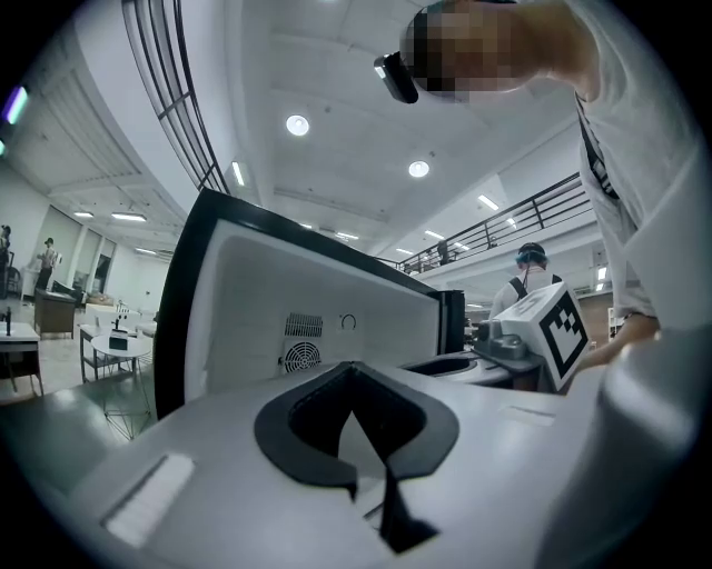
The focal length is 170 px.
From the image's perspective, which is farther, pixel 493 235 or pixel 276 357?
pixel 493 235

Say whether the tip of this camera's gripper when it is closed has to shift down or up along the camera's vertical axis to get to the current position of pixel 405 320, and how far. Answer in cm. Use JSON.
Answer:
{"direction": "down", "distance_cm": 4.2}

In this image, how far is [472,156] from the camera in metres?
3.526

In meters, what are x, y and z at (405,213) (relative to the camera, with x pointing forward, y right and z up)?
(6.422, 2.194, 2.678)

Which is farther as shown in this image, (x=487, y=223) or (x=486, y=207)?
(x=486, y=207)

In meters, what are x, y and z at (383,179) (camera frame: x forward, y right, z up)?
(5.075, 1.051, 3.350)

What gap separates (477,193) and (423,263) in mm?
3283

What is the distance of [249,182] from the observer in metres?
4.634

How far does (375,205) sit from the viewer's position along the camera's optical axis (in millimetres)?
6241

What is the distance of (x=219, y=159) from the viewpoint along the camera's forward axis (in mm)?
2697

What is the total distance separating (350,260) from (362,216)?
7312mm

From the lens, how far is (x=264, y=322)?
0.292m

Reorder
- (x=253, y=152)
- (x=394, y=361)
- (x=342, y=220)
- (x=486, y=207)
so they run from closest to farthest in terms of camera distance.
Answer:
(x=394, y=361), (x=253, y=152), (x=486, y=207), (x=342, y=220)

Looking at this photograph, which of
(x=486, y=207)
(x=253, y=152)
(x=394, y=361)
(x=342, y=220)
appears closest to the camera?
(x=394, y=361)

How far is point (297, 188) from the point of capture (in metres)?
5.836

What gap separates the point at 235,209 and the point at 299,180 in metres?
6.688

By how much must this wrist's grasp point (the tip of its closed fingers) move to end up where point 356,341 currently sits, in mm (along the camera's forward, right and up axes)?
(324, 4, -116)

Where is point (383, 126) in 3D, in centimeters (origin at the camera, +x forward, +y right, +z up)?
(343.0, 82.1, 401.7)

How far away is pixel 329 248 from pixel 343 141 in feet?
17.945

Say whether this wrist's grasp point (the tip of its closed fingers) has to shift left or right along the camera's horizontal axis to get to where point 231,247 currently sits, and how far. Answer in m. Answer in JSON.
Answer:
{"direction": "left", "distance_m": 0.103}

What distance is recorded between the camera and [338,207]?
6.635 m

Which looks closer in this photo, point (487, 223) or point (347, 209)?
point (487, 223)

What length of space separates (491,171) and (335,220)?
20.713 ft

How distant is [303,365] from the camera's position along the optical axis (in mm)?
318

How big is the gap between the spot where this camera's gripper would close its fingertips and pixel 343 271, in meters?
0.089

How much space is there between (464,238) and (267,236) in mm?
5719

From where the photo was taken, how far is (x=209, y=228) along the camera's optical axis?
0.095 meters
